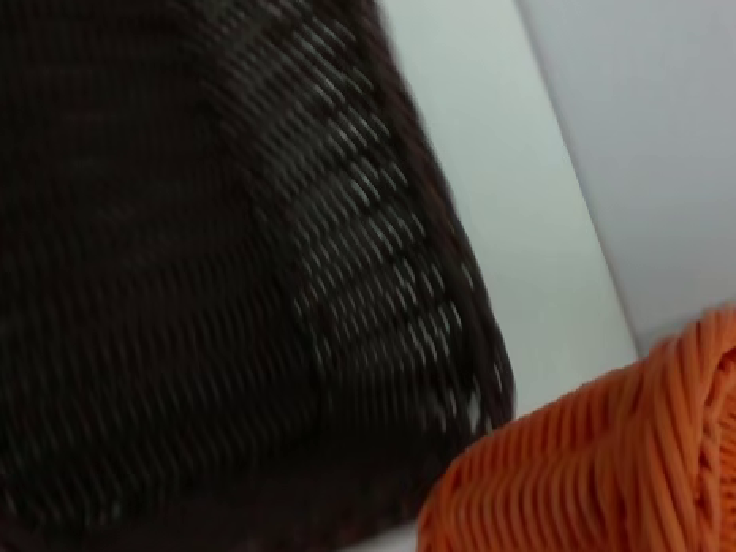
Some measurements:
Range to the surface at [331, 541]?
Somewhere near 29.7 cm.

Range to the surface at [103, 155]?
Somewhere near 39.6 cm.

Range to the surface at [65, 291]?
Somewhere near 36.9 cm.

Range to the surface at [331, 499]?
Somewhere near 31.4 cm.

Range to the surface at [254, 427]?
Somewhere near 39.4 cm.

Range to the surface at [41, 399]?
Somewhere near 35.1 cm.

